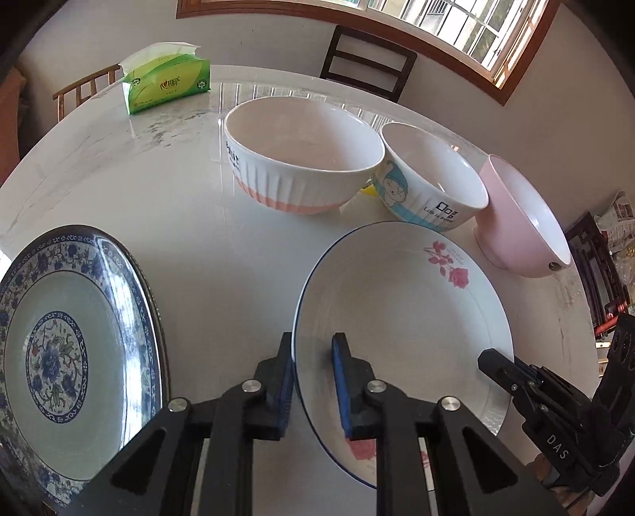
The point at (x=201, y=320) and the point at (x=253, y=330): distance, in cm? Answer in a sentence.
Going straight from the point at (x=201, y=320) to the point at (x=253, y=330) covers 3.2 cm.
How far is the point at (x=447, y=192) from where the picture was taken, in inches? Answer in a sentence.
The point at (x=447, y=192) appears at a camera distance of 8.2 in.
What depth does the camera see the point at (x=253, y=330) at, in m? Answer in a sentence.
In camera coordinates, the point at (x=253, y=330) has a depth of 0.138 m.
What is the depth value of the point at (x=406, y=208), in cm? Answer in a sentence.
Along the camera's viewing axis, the point at (x=406, y=208) is 17.2 cm out.
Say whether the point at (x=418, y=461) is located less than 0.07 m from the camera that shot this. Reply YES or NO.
YES
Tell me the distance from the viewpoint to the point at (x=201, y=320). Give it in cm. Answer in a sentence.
The distance between the lens and the point at (x=201, y=320) is 13.3 cm.
